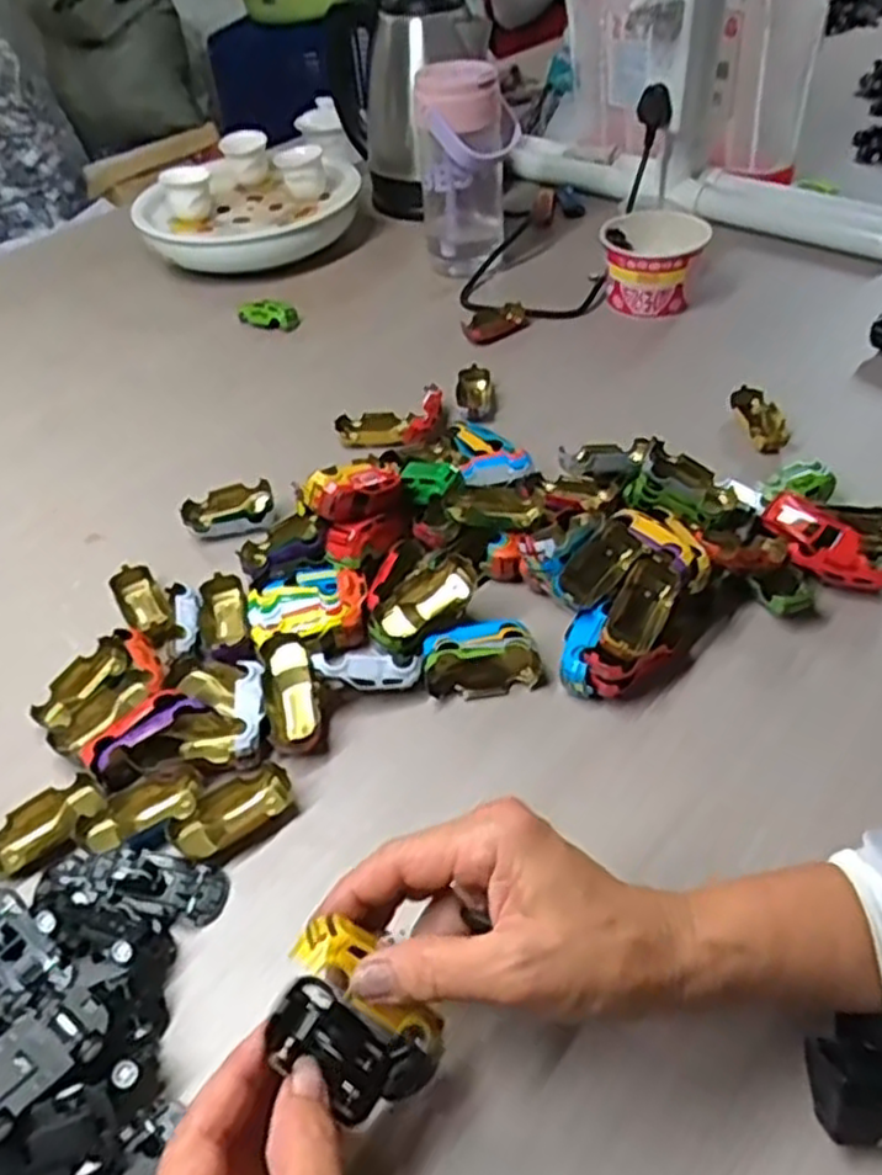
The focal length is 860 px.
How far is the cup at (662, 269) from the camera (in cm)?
78.7
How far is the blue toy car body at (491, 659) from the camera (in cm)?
50.2
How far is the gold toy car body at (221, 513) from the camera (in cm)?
62.4
